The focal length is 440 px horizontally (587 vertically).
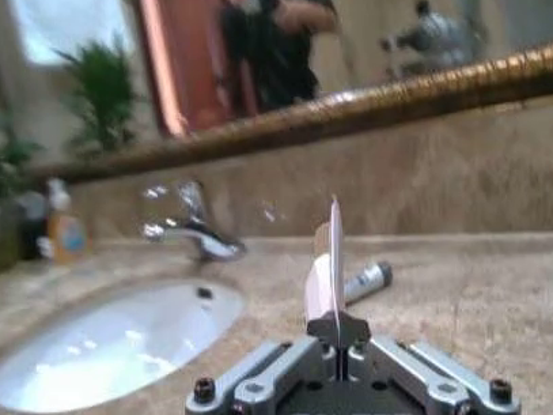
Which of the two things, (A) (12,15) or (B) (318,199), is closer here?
(B) (318,199)

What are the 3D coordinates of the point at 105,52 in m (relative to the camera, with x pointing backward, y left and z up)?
(-1.495, 0.560, 0.383)

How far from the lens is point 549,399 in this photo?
0.33 meters

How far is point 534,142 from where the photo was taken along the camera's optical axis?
538 mm

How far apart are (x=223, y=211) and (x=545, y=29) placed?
961 millimetres

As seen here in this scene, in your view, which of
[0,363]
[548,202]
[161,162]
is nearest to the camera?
[548,202]

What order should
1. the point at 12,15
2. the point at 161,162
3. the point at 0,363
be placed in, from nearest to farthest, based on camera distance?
the point at 0,363
the point at 161,162
the point at 12,15

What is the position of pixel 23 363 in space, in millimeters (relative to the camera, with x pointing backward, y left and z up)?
(-720, 387, -180)

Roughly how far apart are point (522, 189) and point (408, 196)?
0.535ft

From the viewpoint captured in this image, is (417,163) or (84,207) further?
(84,207)

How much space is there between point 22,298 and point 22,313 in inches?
4.22

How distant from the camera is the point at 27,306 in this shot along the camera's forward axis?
0.94 metres

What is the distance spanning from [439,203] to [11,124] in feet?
4.93

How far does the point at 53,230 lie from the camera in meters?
1.20

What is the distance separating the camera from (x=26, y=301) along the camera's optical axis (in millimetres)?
966

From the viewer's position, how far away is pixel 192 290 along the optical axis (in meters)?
0.80

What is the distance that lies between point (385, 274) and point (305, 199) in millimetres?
261

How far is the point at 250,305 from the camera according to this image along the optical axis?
0.63 meters

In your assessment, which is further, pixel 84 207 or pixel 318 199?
pixel 84 207

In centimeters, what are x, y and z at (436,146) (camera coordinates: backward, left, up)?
(-62.2, -23.2, 6.6)

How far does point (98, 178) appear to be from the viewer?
1269mm

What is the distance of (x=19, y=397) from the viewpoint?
0.62 meters

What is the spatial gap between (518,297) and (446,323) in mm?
82
